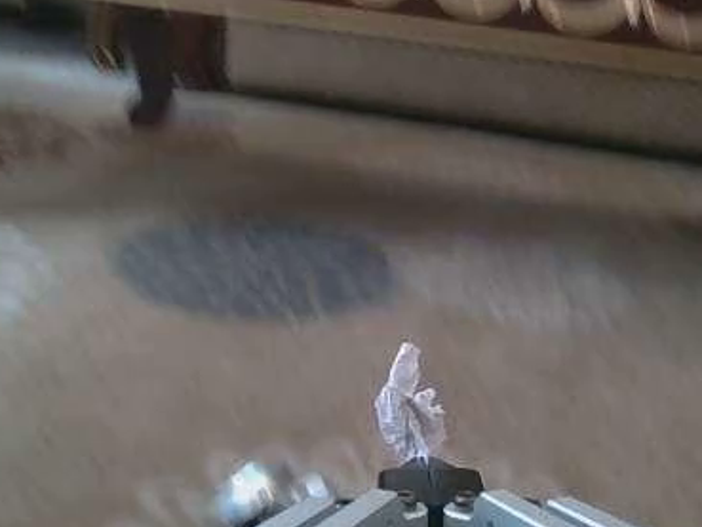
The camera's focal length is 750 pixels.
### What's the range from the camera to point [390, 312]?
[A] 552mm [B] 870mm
[B] 870mm

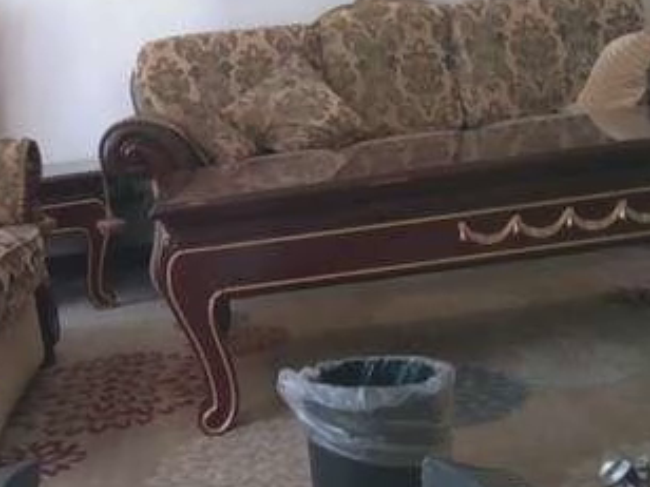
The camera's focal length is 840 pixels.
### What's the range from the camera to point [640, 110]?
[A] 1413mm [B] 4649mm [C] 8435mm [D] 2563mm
[D] 2563mm

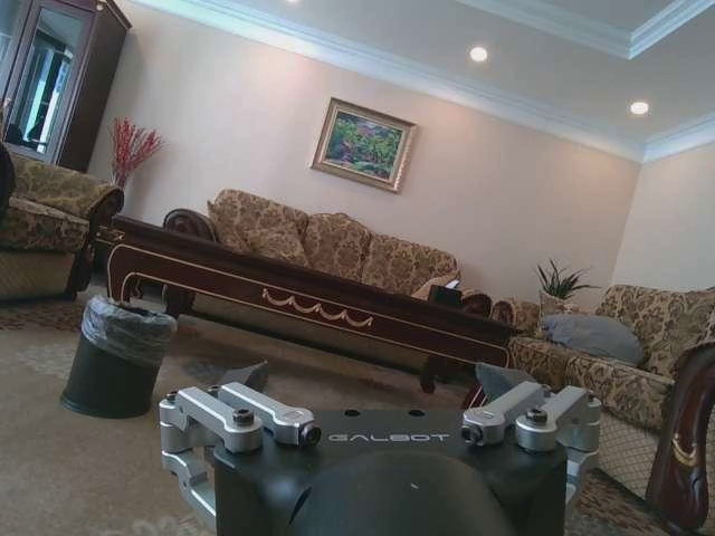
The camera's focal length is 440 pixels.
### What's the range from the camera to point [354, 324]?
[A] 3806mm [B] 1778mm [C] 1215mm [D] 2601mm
[B] 1778mm

